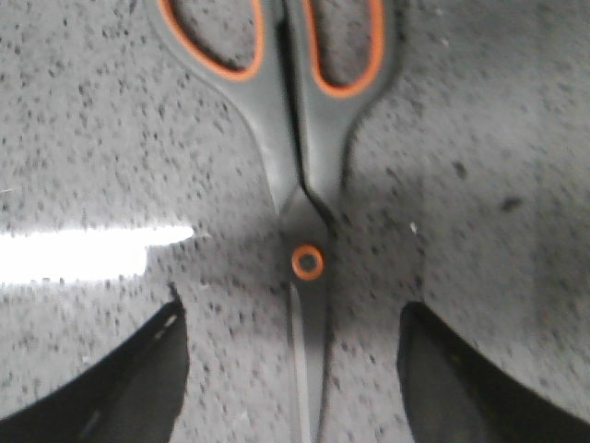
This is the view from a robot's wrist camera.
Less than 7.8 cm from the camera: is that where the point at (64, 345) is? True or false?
false

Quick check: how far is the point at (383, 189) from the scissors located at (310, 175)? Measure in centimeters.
3.0 cm

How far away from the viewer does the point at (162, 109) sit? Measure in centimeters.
15.9 cm

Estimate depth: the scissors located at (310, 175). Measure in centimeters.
15.6 cm

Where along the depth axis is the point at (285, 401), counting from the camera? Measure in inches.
6.8 in

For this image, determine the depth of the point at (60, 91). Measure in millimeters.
157 mm

